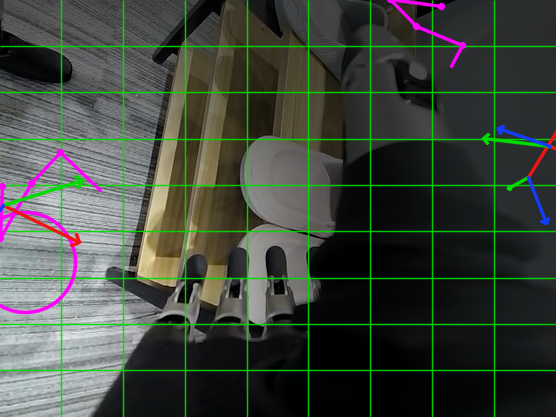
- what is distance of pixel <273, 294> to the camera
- 0.149 m
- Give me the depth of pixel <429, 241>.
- 0.049 m
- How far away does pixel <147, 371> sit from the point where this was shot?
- 0.061 m
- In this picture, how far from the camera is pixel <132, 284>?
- 0.475 m
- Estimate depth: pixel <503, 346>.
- 0.040 m
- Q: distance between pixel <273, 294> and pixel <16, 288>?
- 0.596 m
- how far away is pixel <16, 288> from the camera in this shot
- 0.482 m
